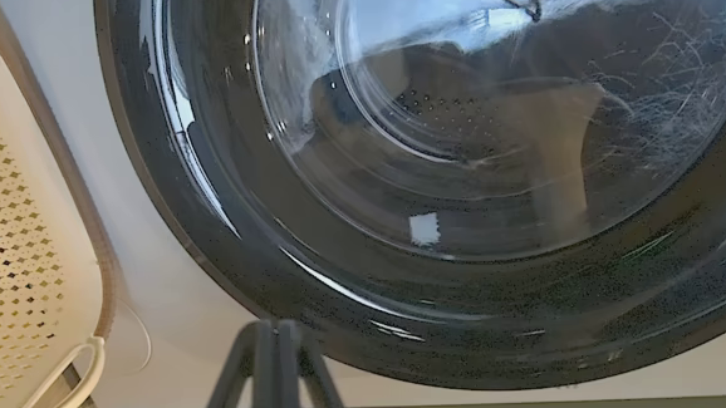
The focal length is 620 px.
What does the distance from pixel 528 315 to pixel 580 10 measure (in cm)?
20.0

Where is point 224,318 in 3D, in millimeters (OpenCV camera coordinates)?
(-123, 102, 531)

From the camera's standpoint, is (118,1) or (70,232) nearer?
(118,1)

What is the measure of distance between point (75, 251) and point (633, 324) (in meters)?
0.431

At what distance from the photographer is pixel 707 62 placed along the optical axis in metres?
0.394

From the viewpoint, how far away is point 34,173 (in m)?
0.479

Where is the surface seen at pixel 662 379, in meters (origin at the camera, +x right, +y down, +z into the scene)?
(0.221, 0.132, 0.479)

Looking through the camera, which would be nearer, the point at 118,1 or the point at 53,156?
the point at 118,1

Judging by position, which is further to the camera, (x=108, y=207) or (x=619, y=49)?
(x=108, y=207)

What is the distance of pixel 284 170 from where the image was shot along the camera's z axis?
0.456 m

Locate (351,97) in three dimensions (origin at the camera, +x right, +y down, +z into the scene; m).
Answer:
(-0.010, -0.074, 0.444)

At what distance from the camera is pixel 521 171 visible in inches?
17.21

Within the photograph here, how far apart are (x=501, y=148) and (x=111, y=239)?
1.081 ft

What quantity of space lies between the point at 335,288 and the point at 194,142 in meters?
0.149

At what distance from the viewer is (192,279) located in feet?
1.705

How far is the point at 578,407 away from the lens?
1.660ft

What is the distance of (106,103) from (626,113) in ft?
1.188

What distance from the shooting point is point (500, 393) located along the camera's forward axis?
0.515 metres

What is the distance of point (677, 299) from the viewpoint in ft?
1.361

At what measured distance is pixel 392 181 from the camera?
459mm

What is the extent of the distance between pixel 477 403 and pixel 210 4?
0.378m
